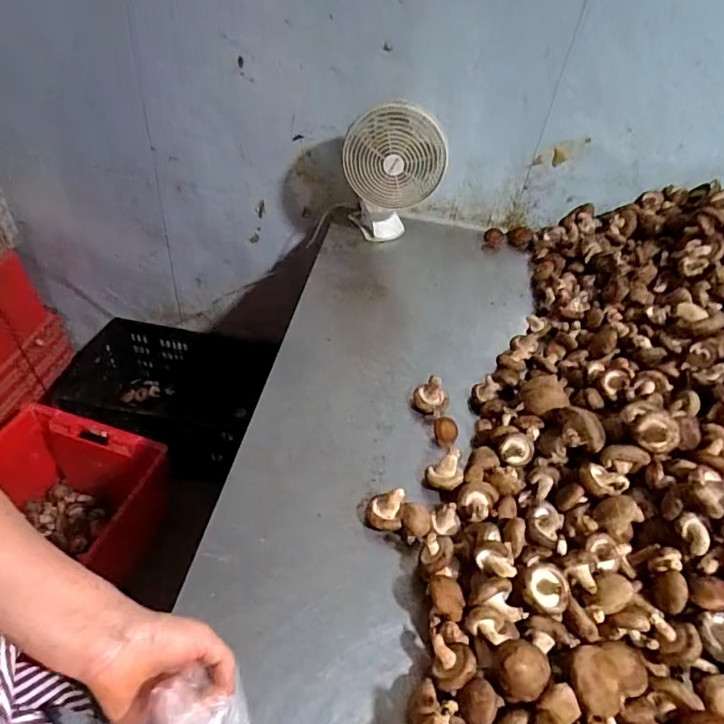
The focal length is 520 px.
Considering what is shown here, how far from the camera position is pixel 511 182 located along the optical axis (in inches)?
47.84

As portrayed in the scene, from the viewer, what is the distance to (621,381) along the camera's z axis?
2.661 feet

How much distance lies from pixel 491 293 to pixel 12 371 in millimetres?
1244

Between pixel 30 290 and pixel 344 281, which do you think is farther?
pixel 30 290

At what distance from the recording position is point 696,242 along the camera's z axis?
96.6cm

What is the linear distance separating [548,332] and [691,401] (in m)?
0.300

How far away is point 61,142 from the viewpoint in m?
1.332

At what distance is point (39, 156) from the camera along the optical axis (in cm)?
134.7

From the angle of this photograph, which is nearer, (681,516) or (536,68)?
(681,516)

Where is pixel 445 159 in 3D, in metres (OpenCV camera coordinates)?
(0.168, -0.410, 1.052)

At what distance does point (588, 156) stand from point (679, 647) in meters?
0.961

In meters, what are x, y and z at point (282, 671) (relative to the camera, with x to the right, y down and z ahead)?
(-0.087, 0.339, 0.569)

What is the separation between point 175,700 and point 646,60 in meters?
1.253

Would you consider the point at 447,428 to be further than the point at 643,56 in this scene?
No

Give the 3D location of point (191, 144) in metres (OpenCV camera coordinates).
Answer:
(-0.420, -0.538, 1.286)

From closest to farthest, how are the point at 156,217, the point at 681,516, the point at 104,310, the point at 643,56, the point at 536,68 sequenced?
1. the point at 681,516
2. the point at 643,56
3. the point at 536,68
4. the point at 156,217
5. the point at 104,310

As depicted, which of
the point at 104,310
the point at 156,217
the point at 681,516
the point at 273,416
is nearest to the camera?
the point at 681,516

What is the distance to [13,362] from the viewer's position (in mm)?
1358

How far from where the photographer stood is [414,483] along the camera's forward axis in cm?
76.3

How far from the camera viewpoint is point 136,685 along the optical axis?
1.354 feet

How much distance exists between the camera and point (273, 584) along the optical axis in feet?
2.093

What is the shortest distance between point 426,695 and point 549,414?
41.0 cm

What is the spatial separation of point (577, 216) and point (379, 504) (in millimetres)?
827
